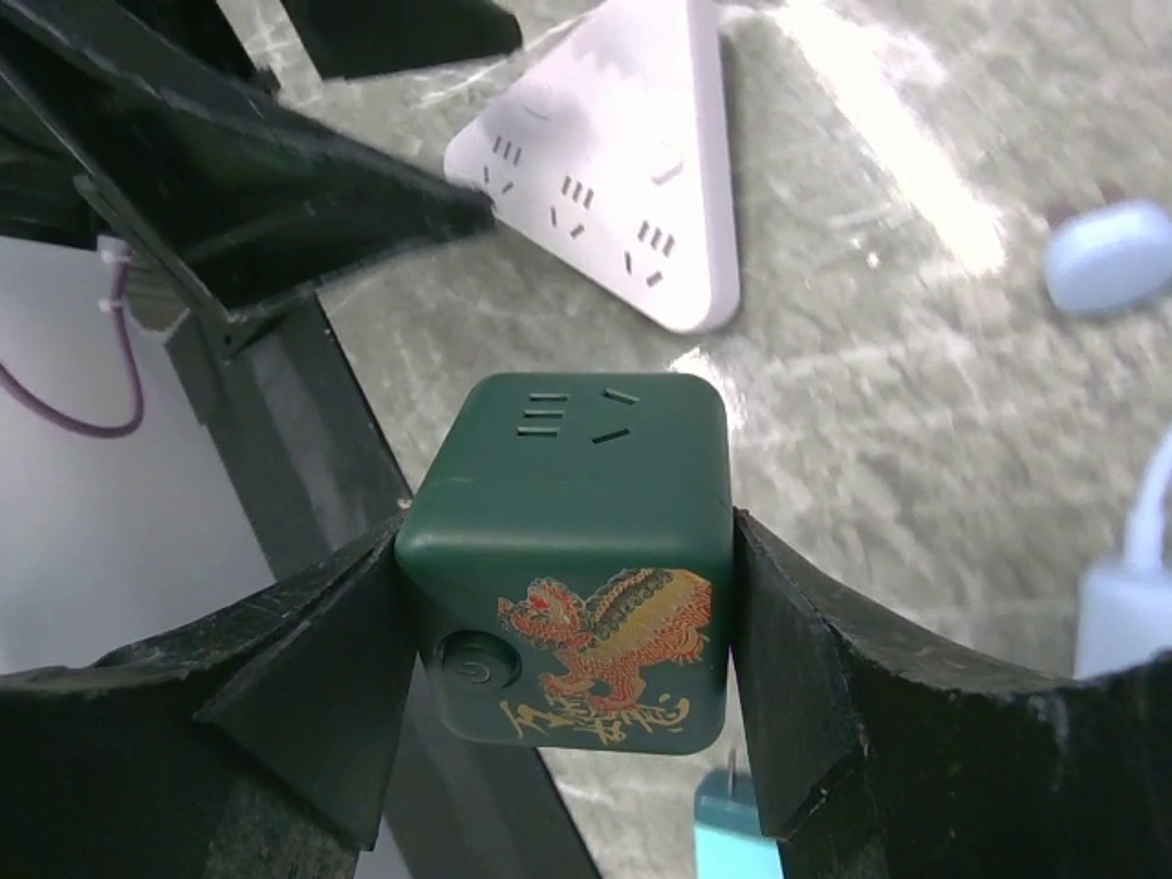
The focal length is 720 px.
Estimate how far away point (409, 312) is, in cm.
38.7
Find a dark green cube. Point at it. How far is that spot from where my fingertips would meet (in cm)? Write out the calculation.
Where the fingertips would meet: pixel (573, 525), depth ≈ 14.9 cm
Dark green cube: pixel (563, 550), depth ≈ 11.3 cm
Ahead = object depth - fingertip depth = 11.3 - 14.9 = -3.6 cm
Right of the fingertips ≈ 0.0 cm
Down from the fingertips ≈ -0.1 cm
Distance = sqrt(ahead^2 + right^2 + down^2) = sqrt((-3.6)^2 + 0.0^2 + (-0.1)^2) = 3.6 cm
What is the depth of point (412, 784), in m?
0.40
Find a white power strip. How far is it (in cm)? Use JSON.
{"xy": [599, 156], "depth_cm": 28.7}
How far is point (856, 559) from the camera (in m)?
0.29
